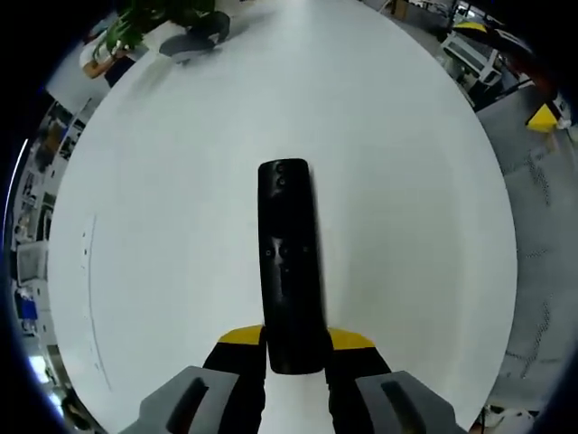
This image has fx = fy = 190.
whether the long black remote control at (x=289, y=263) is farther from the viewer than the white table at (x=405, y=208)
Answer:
no
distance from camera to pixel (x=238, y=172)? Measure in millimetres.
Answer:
153 millimetres
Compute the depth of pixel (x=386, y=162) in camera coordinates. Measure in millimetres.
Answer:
146 millimetres
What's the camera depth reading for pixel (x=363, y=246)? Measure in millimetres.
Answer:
135 millimetres
